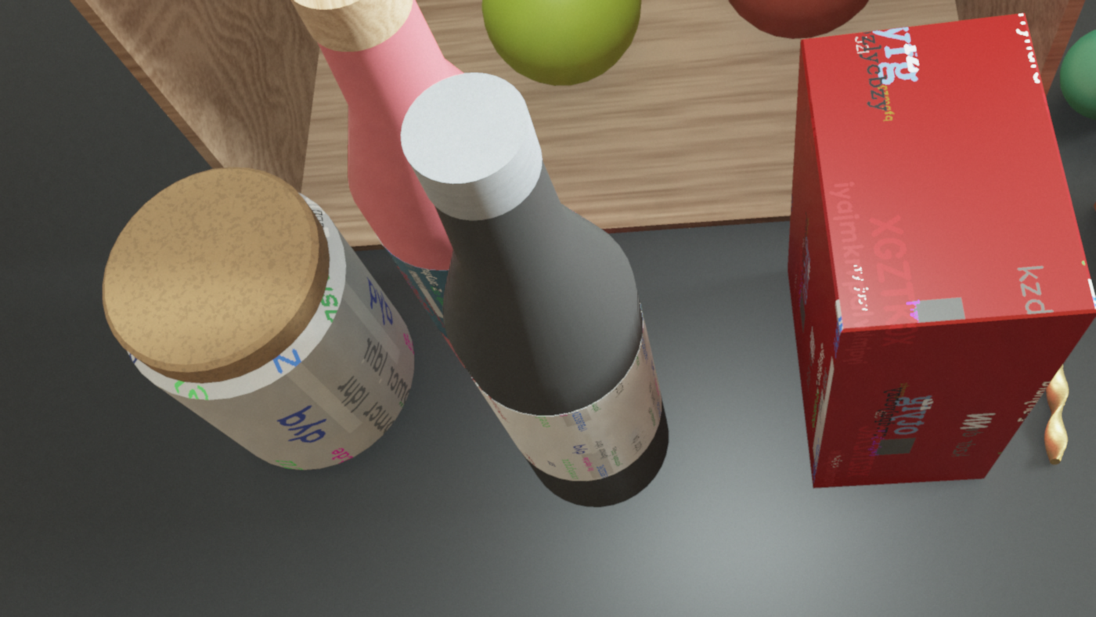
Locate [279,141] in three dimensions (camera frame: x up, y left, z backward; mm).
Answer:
(78, 125, -505)

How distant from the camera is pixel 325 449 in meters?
0.446

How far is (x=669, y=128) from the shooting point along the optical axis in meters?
0.505

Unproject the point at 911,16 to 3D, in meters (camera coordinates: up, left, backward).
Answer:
(0.137, -0.171, -0.508)

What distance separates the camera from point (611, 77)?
1.716ft

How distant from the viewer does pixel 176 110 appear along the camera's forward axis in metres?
0.410

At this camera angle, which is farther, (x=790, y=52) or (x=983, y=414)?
(x=790, y=52)

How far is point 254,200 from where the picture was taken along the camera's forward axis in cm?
39.3

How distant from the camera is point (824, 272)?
315 mm

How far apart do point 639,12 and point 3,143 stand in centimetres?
34.7

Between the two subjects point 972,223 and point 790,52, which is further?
point 790,52

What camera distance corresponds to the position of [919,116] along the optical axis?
310 millimetres

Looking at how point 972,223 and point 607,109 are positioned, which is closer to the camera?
point 972,223

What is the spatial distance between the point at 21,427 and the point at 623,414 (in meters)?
0.307

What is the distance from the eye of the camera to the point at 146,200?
0.548m

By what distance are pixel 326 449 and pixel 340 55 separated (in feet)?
0.673

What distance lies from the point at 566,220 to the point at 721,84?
0.246 m

